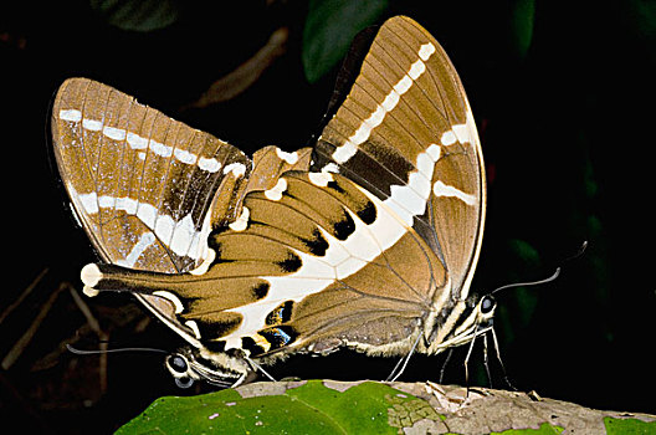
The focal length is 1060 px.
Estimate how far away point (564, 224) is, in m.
0.21
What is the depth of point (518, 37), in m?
0.19
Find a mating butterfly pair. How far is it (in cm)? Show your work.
Pixel: (291, 218)
Edge pixels: (82, 225), (481, 214)
Apparent size = sqrt((481 - 82)^2 + (225 - 214)^2) = 399 px
True size ≈ 7.0 cm
Distance = focal length * true size / apparent size = 1060 * 7.0 / 399 = 18.6 cm
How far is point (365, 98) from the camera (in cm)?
18.4
